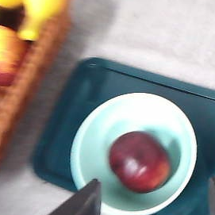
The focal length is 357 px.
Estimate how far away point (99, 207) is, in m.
0.119
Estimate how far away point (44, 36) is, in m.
0.402
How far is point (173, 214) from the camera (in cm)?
36.6
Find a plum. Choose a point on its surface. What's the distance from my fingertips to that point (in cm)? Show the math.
Where the fingertips would meet: pixel (155, 190), depth ~ 12.3 cm
Plum: pixel (140, 162), depth ~ 33.3 cm
Forward = object depth - fingertip depth = 33.3 - 12.3 = 21.0 cm
Right of the fingertips ~ -1.3 cm
Down from the fingertips ~ 2.4 cm
Distance = sqrt(forward**2 + right**2 + down**2) = sqrt(21.0**2 + (-1.3)**2 + 2.4**2) = 21.2 cm
